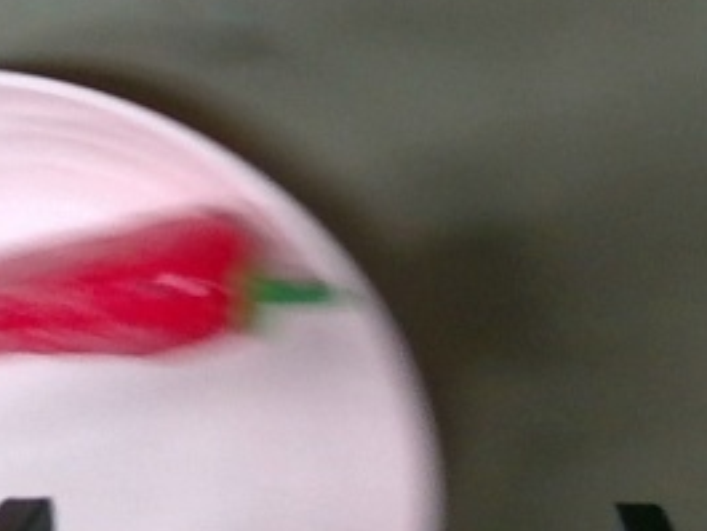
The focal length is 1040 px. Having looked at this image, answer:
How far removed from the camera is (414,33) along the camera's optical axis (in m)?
0.227

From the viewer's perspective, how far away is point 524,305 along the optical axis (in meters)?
0.248

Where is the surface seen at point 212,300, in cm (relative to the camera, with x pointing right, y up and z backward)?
(-3.1, -0.7, -23.1)

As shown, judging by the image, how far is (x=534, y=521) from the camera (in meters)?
0.268

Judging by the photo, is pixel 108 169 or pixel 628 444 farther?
pixel 628 444

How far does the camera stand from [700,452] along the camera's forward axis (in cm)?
25.5

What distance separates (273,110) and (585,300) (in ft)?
0.281

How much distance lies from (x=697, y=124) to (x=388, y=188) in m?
0.072

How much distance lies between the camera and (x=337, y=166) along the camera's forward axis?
0.240 meters

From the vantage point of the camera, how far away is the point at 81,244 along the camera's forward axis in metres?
0.243

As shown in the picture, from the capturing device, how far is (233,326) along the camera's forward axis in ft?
0.770

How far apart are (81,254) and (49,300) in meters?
0.012

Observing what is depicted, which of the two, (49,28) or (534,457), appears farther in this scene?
(534,457)

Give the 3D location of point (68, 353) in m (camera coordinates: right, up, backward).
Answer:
(-0.066, -0.020, -0.246)

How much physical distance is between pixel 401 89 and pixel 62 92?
0.241 feet

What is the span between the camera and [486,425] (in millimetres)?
260

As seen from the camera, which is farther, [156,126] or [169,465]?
[169,465]

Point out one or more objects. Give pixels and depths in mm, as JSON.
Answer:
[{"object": "red chili pepper", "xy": [49, 305], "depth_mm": 238}]
